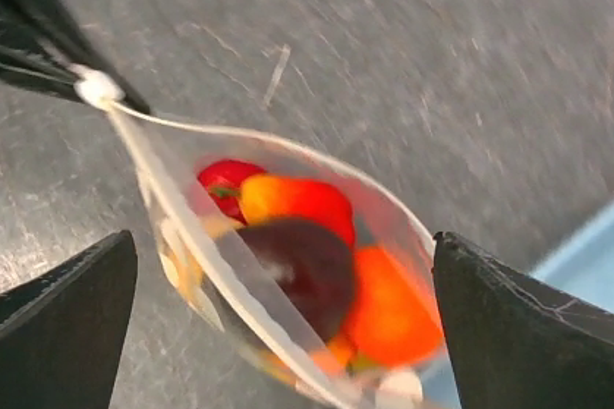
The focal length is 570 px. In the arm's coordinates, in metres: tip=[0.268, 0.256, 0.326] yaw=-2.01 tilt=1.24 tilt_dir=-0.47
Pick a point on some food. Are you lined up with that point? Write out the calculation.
Food: pixel (265, 195)
Spot straight below the gripper: (244, 333)
Error right in the image: about 0.007 m
Error up in the image: about 0.076 m
Image right, in the arm's axes = (cos(yaw), sin(yaw)) = (cos(-2.01), sin(-2.01)) = (-0.425, -0.905)
Image up, in the arm's axes = (-sin(yaw), cos(yaw)) = (0.905, -0.425)
Move = error right * image right + error up * image up = 0.007 * (-0.425, -0.905) + 0.076 * (0.905, -0.425) = (0.066, -0.039) m
Target = tip + move = (0.268, 0.256) + (0.066, -0.039) = (0.334, 0.217) m
Distance to move = sqrt(0.066^2 + (-0.039)^2) = 0.077 m
Lined up (within 0.02 m)? 0.077 >= 0.02, so no
